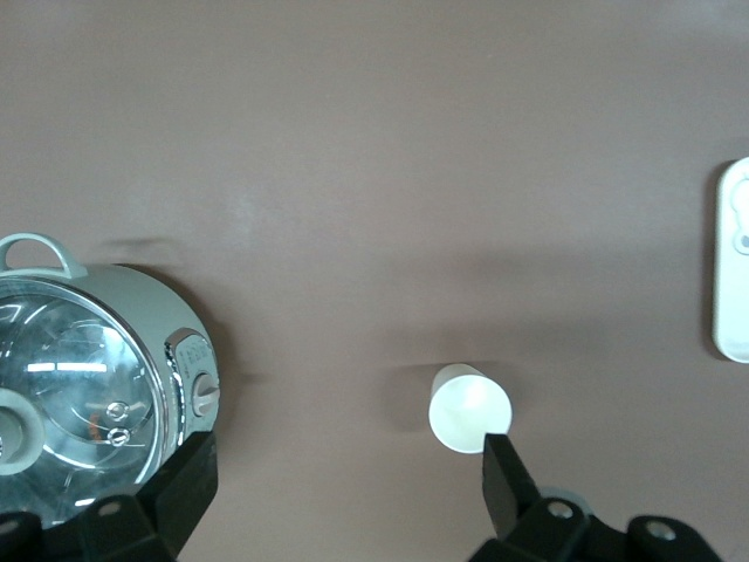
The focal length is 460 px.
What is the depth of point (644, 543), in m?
0.092
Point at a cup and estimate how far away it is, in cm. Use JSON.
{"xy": [469, 406], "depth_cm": 43.8}
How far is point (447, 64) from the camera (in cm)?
48.1
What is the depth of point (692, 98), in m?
0.479
